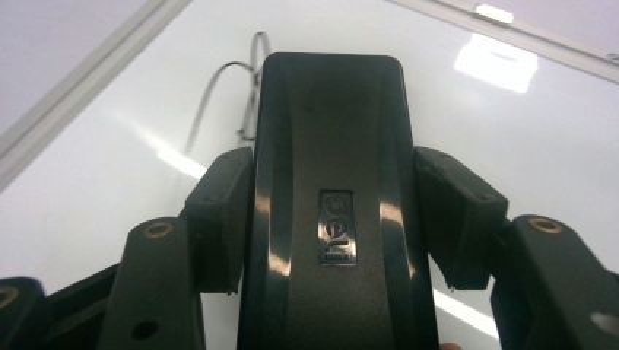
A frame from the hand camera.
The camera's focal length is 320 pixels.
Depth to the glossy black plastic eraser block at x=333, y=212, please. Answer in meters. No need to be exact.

0.08 m

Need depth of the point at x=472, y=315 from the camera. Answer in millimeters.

102 mm

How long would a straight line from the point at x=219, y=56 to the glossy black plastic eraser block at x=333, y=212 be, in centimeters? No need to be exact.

10 cm

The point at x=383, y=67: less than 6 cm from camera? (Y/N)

N

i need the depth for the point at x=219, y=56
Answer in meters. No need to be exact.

0.15 m

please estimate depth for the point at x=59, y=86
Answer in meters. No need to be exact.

0.14 m

